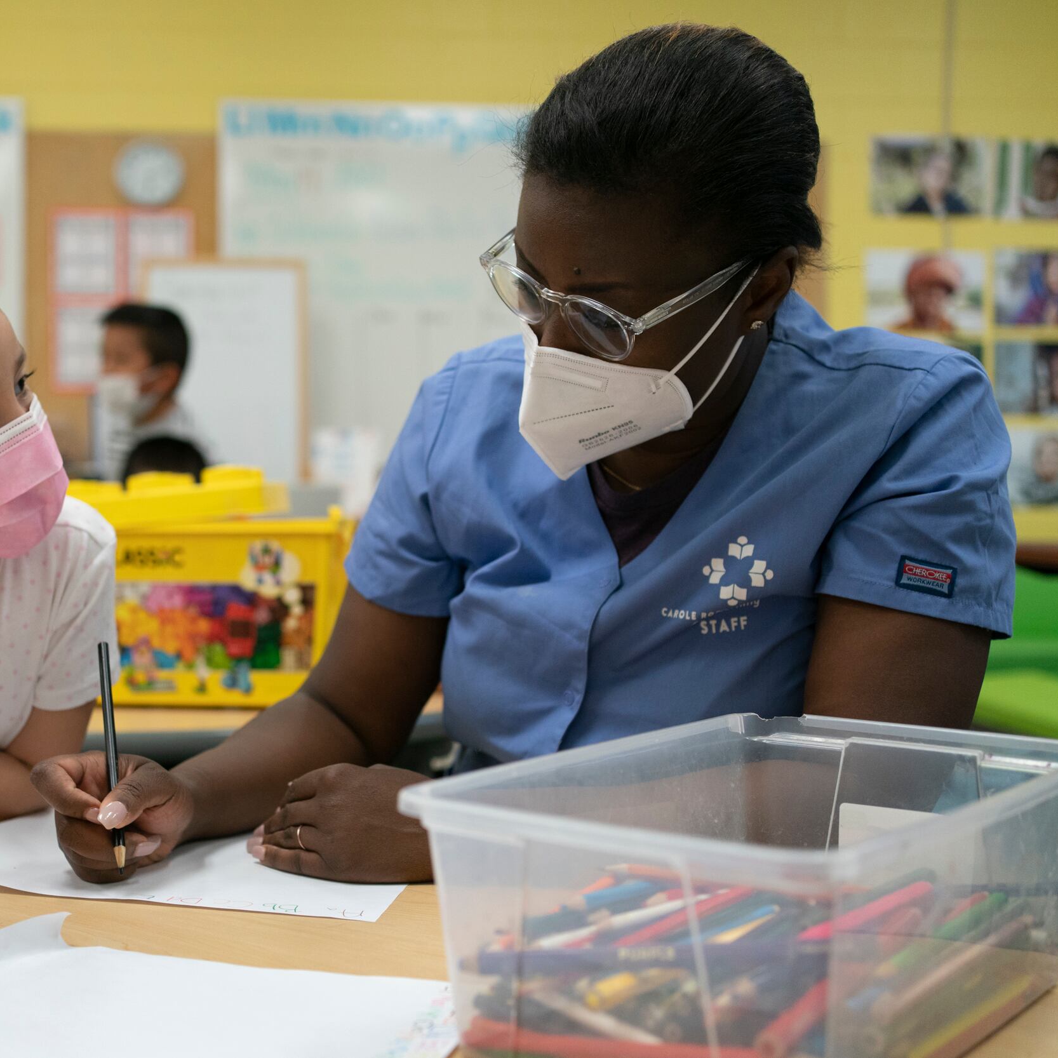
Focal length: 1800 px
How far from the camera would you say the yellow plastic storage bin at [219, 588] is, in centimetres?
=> Looks like 151.0cm.
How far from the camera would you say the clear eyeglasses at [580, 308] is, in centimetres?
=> Looks like 107.6cm.
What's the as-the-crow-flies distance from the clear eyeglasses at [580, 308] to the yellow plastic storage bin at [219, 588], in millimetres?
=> It comes to 527mm.
